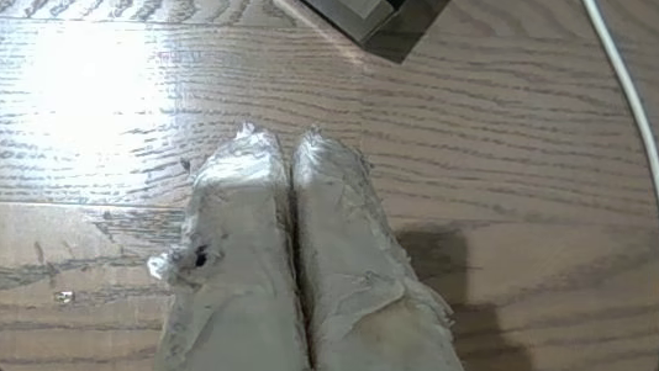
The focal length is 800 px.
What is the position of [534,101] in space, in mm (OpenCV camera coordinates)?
(144, -59, 597)

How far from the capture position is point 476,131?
0.59 meters

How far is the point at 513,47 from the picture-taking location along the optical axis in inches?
23.39

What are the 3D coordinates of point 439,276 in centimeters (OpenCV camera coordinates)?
(7.7, 6.7, 58.8)

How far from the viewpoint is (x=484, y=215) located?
59.3cm

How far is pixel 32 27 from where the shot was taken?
549 millimetres

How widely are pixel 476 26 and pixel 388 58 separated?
67 mm

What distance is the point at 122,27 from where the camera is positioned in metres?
0.56

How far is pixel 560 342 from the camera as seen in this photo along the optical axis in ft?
1.98

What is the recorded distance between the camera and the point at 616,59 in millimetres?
601

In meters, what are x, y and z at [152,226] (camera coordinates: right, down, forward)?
(-0.129, 0.030, 0.562)

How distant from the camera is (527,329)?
1.967 ft

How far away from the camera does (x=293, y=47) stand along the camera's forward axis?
57.4cm

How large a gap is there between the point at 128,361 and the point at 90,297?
5.4 cm

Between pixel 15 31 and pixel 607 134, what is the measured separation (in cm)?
43.2

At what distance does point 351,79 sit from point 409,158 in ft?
0.23

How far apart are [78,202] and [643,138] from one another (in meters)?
0.41

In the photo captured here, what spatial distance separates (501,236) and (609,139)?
103 mm
